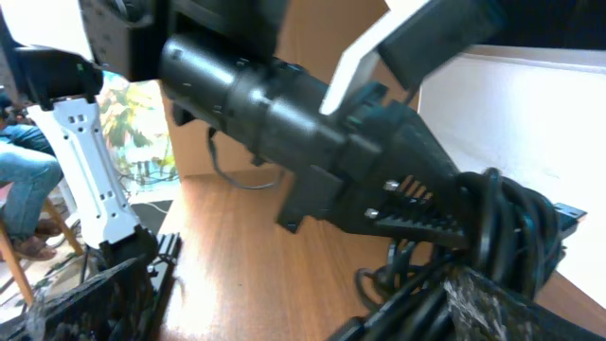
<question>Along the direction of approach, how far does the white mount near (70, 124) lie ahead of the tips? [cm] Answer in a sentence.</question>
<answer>The white mount near (70, 124) lies ahead of the gripper tips, along the gripper axis, by 28.4 cm.</answer>
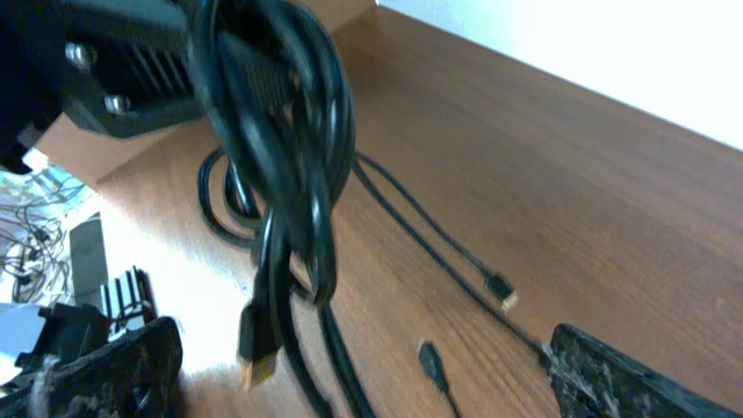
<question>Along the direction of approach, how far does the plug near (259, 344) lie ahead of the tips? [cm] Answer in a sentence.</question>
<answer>The plug near (259, 344) lies ahead of the gripper tips, along the gripper axis, by 1.7 cm.</answer>
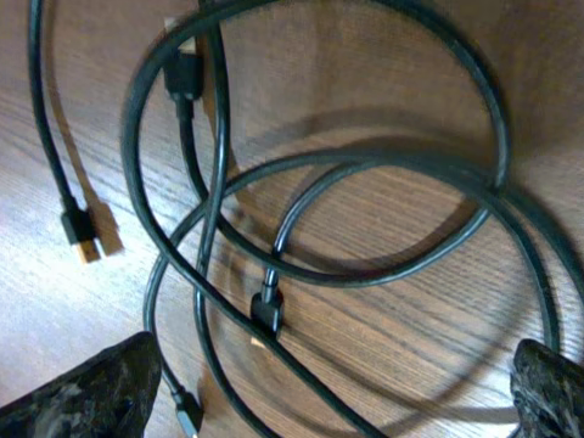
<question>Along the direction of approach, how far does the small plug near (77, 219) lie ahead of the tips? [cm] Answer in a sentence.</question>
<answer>The small plug near (77, 219) lies ahead of the gripper tips, along the gripper axis, by 13.0 cm.</answer>
